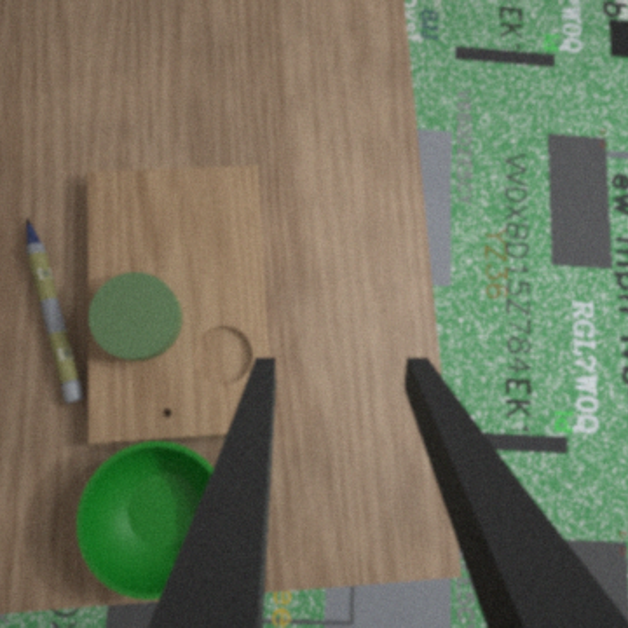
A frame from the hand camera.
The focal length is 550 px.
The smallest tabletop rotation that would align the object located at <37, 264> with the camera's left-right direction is 72°.
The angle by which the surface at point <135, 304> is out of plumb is 90°.
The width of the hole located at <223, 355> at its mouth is 3 cm.
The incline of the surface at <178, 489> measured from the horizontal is 1°.
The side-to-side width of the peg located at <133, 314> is 5 cm.
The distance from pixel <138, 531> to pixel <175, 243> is 17 cm.
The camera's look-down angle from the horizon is 79°.
